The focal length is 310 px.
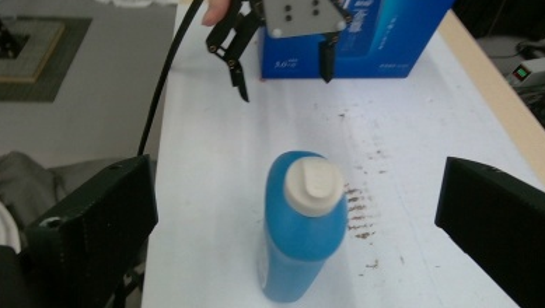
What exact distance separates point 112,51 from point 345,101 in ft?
4.44

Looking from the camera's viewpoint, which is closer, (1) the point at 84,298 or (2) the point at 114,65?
(1) the point at 84,298

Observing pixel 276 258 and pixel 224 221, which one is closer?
pixel 276 258

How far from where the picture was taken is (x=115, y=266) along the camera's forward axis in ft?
0.24

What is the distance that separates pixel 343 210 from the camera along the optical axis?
18.3cm

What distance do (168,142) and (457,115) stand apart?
0.43 meters

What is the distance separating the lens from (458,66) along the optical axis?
541mm

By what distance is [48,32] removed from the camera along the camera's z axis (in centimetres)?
140.9

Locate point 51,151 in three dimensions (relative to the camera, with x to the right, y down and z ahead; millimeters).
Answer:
(-822, -8, 1107)

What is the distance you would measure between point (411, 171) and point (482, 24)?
174.7 centimetres

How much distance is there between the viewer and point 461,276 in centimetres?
33.4

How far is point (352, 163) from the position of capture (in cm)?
40.7

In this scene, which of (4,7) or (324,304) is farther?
(4,7)

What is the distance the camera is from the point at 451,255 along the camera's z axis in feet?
1.14

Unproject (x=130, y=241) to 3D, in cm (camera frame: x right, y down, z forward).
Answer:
(-3.7, 2.3, 7.9)

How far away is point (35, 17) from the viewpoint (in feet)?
4.94

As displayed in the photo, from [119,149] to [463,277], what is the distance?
113.6 centimetres

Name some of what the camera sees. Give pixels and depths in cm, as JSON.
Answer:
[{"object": "bottle", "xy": [300, 228], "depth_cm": 17.3}]
